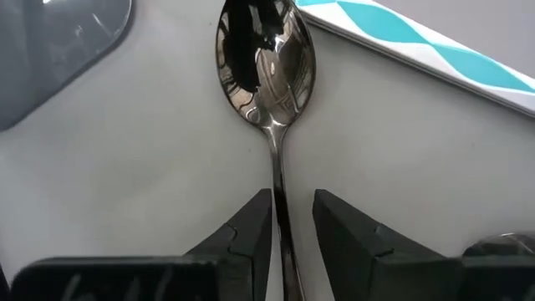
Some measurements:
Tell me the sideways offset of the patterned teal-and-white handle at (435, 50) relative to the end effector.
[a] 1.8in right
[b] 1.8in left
a
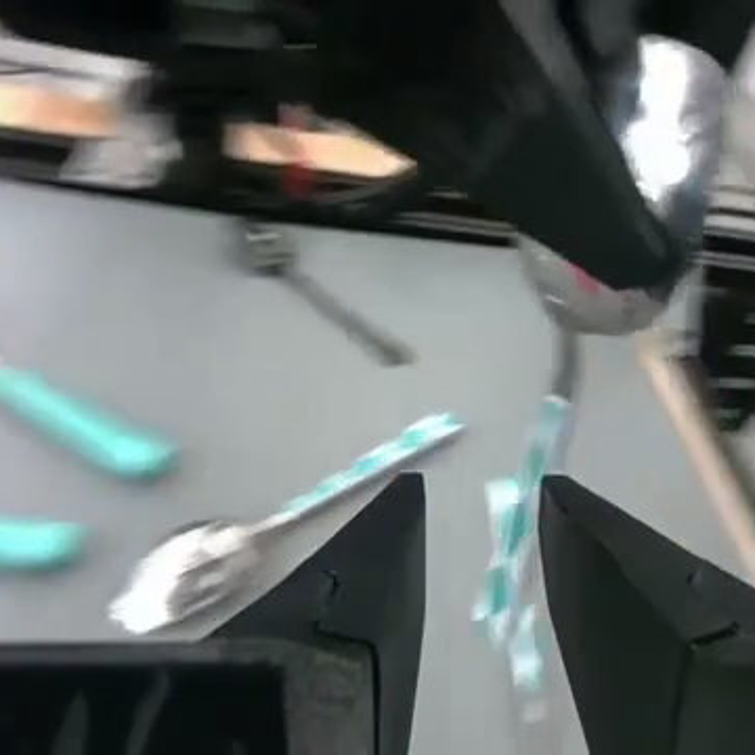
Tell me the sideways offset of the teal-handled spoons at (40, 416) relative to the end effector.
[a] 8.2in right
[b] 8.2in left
b
